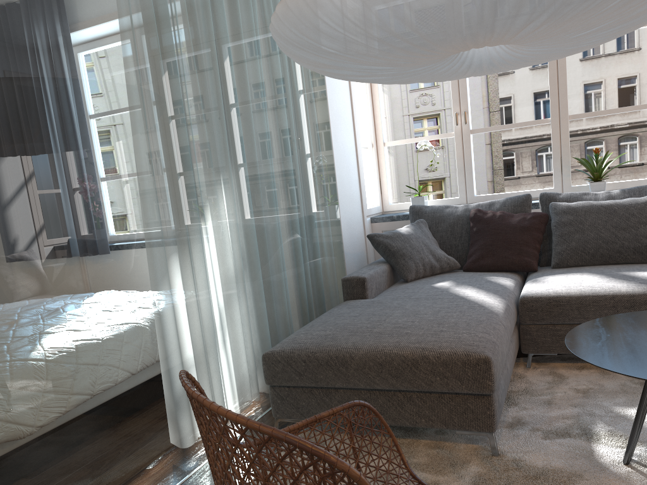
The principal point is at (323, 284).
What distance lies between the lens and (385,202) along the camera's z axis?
15.2 ft

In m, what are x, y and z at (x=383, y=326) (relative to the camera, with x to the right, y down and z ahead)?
(0.26, 0.18, 2.47)

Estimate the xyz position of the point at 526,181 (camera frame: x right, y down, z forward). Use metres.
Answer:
(20.55, -10.42, 56.52)

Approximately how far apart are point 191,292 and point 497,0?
4.94ft

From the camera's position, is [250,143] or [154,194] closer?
[154,194]

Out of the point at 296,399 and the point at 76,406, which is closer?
the point at 76,406

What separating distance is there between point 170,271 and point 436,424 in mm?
1187

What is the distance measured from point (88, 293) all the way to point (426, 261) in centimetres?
225

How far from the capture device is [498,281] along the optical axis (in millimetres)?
3184

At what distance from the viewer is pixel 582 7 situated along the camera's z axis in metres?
1.54

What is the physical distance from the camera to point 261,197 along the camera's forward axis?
2.84m

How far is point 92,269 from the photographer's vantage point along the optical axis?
1817mm

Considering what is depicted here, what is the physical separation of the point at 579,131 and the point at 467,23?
5823cm

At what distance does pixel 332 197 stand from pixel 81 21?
2.06 metres

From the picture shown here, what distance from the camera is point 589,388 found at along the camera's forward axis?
2.60m

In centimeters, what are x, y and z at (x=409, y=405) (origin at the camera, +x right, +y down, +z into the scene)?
(33, 47, 218)

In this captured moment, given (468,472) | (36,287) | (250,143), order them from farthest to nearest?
(250,143) > (468,472) > (36,287)

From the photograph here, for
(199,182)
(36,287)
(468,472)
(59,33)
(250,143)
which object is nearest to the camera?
(36,287)

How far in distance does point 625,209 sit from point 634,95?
182 feet

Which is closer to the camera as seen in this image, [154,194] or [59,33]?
[59,33]

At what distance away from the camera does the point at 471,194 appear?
434cm

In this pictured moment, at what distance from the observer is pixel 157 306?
2.09 m

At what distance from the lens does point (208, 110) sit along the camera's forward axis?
8.00 ft
